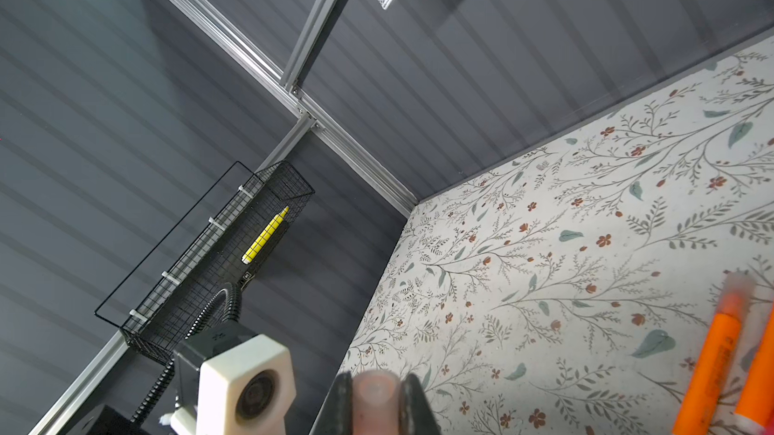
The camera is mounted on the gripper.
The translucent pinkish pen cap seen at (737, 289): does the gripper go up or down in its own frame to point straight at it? It's down in the gripper's frame.
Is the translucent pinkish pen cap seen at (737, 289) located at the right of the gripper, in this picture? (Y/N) Y
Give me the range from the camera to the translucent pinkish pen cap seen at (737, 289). Its depth is about 24.1 cm.
